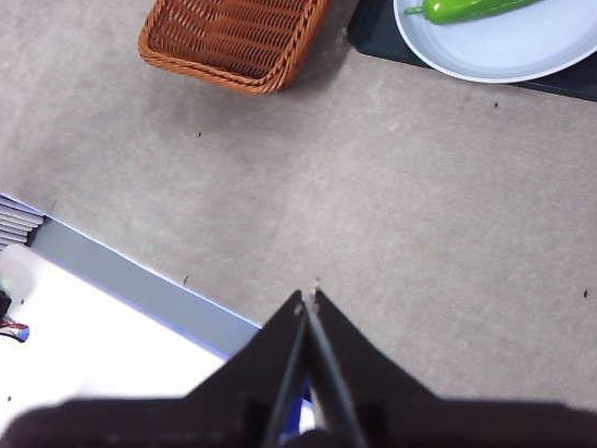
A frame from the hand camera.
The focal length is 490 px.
**What's the camera's distance to the point at (361, 26)?
[A] 89.0 inches
[B] 40.8 inches
[C] 18.8 inches
[D] 193.7 inches**
C

**Estimate depth: the point at (411, 240).
[A] 16.1 inches
[B] 33.0 inches**
A

**Is distance camera to the point at (255, 373) smaller than 5 inches?
[A] No
[B] Yes**
B

